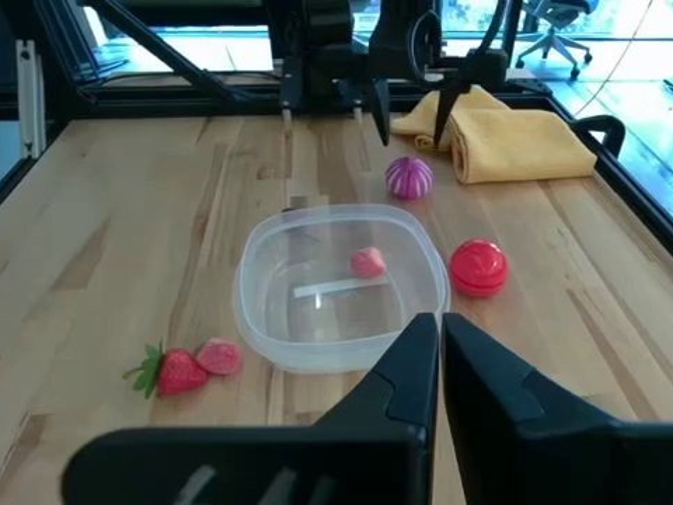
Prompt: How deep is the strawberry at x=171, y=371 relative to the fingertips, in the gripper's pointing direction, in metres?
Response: 0.186 metres.

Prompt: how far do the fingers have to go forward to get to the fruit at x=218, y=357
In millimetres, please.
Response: 207 millimetres.

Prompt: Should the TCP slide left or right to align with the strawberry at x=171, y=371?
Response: Left.

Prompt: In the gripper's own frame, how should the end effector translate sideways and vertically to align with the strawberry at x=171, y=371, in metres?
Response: 0.179 metres to the left, 0.142 metres down.

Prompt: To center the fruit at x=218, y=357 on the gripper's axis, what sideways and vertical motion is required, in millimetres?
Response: 153 millimetres to the left, 143 millimetres down.

